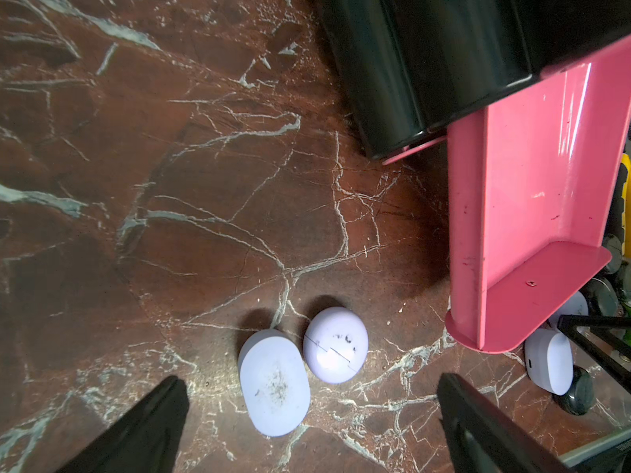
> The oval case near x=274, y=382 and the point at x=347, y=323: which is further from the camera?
The point at x=347, y=323, by depth.
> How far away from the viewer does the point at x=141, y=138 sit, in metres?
The camera is 0.161 metres from the point at x=141, y=138.
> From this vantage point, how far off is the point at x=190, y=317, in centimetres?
It's roughly 17.0 centimetres from the lens.
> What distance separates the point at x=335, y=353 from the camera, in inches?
Somewhere near 7.2 inches.
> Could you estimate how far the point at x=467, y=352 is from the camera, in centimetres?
It's 25.9 centimetres away.
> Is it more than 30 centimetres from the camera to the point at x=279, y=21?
No
